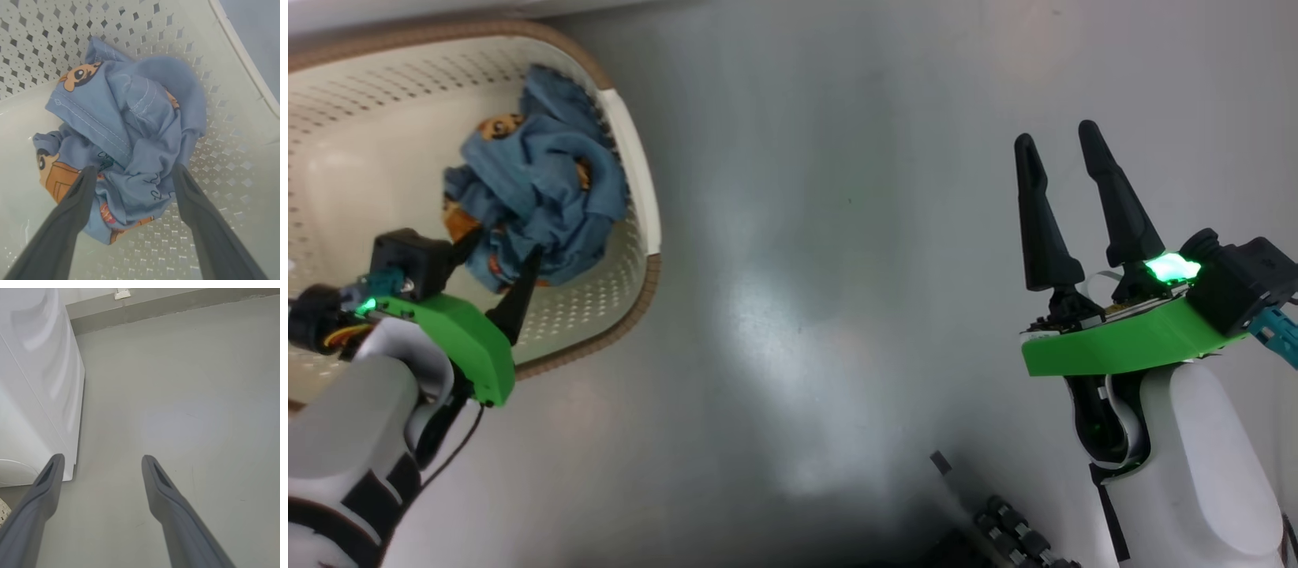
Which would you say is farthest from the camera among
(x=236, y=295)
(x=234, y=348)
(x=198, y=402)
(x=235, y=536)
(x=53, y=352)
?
(x=236, y=295)

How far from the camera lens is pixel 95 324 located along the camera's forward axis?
711 mm

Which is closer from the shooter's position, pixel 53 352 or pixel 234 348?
pixel 53 352

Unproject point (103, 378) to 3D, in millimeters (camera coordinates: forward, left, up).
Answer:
(553, 103, 140)

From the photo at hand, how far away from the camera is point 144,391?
501 millimetres

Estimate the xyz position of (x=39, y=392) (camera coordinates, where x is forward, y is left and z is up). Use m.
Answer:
(0.255, 0.139, 0.050)

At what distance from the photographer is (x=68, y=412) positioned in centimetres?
37.4

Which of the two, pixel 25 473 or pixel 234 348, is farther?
pixel 234 348

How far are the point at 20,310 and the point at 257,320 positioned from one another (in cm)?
66.0

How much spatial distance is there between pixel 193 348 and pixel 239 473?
38.1cm

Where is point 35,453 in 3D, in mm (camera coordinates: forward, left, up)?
(271, 155, -40)

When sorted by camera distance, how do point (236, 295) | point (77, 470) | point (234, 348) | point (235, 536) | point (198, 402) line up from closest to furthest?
1. point (235, 536)
2. point (77, 470)
3. point (198, 402)
4. point (234, 348)
5. point (236, 295)

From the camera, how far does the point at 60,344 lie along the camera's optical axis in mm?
365

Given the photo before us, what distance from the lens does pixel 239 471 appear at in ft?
1.153

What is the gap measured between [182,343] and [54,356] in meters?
0.409

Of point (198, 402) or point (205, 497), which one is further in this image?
point (198, 402)

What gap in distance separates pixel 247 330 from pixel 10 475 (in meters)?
0.704

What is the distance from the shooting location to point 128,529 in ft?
0.984

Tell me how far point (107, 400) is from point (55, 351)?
0.188m

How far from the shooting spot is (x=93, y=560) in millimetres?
274

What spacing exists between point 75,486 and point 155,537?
16.3cm

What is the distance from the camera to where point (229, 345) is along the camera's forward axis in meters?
0.576

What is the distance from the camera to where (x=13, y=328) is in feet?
0.667
